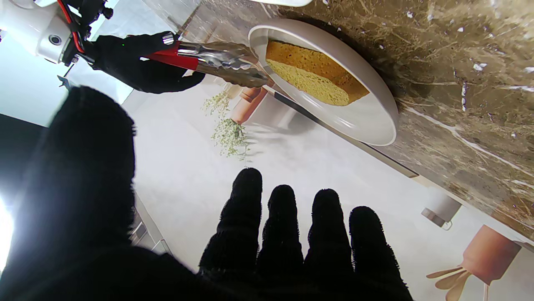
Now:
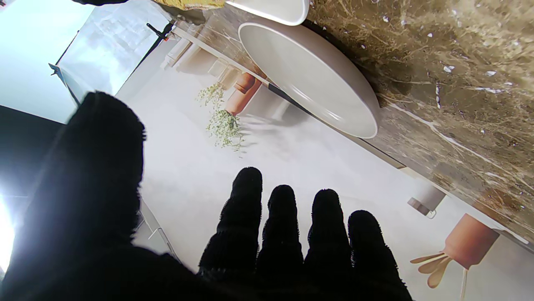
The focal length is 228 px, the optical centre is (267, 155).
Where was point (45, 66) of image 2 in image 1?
[54, 77]
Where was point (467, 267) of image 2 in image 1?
[488, 283]
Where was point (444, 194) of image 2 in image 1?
[460, 204]
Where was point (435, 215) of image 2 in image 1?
[451, 226]
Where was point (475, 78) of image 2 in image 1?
[511, 75]
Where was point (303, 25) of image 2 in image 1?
[317, 26]
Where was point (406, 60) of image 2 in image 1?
[430, 60]
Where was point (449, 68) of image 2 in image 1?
[480, 66]
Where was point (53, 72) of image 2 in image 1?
[61, 84]
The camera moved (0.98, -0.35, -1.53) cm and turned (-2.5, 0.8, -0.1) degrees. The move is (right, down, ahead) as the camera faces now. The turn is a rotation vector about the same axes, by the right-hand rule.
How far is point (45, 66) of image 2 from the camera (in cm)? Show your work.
Match in image 1: (54, 77)
Lens distortion: small
Without the rotation = (54, 77) rotated by (2.5, -0.8, 0.1) degrees = (45, 64)
Shift in y = 64 − 66 = -2 px, too small to triangulate
Depth ≈ 211.9 cm
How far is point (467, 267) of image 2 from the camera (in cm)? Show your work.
Match in image 1: (488, 283)
Lens distortion: too large to triangulate
Depth ≈ 48.7 cm
